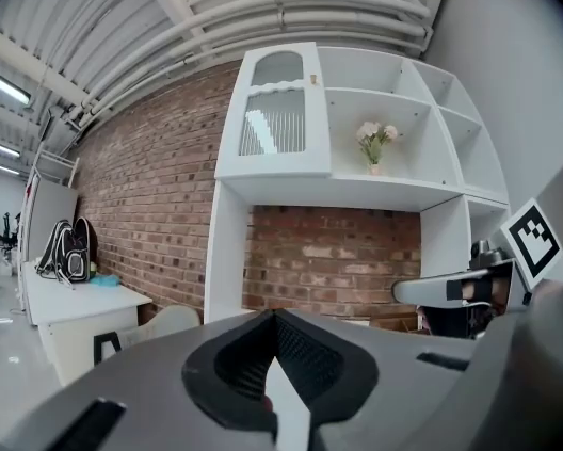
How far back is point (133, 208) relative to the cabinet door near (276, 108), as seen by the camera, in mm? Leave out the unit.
420
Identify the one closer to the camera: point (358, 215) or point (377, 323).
point (377, 323)
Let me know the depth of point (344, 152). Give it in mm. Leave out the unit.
630
